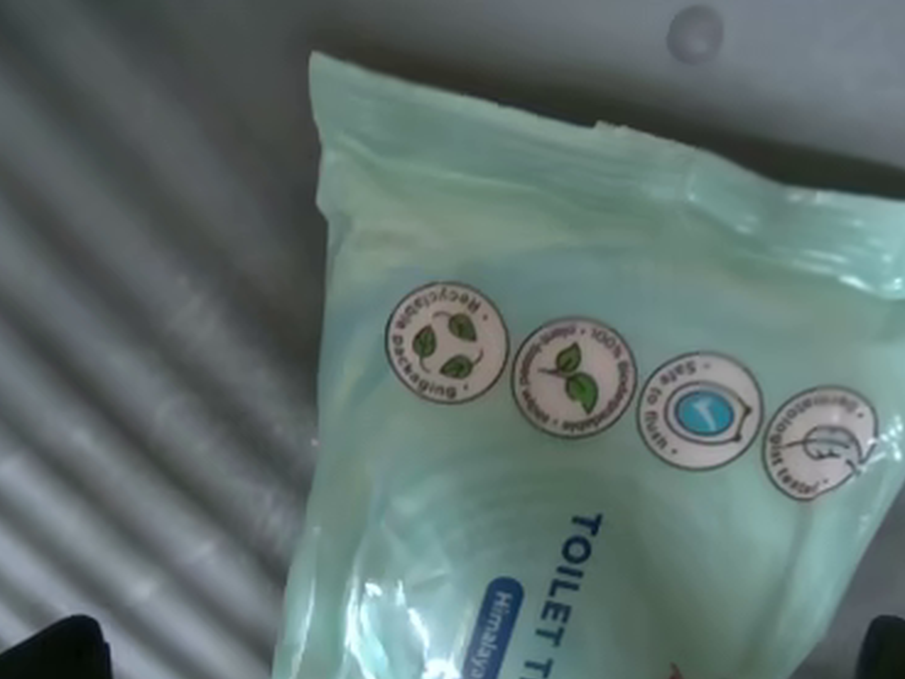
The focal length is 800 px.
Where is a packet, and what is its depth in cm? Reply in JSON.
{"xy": [646, 339], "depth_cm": 9.3}
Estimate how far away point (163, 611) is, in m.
0.141
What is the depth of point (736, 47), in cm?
10.0
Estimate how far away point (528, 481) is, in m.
0.098
